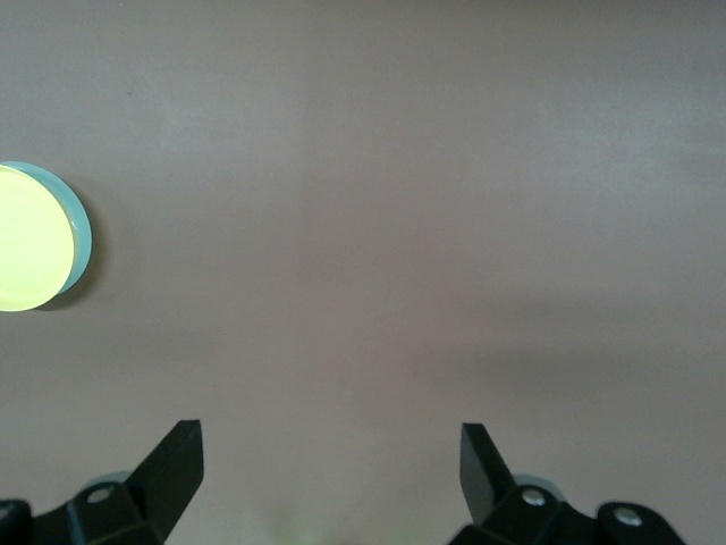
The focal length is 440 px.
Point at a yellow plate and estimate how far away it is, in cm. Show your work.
Location: (36, 235)
Edge pixels: (37, 182), (37, 305)
Apparent size = 305 - 182 = 123 px
Real size: about 15.6 cm
Depth = focal length * real size / apparent size = 440 * 15.6 / 123 = 55.8 cm
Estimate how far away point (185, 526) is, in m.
0.656
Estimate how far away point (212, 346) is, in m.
0.604
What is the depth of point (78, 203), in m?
0.566
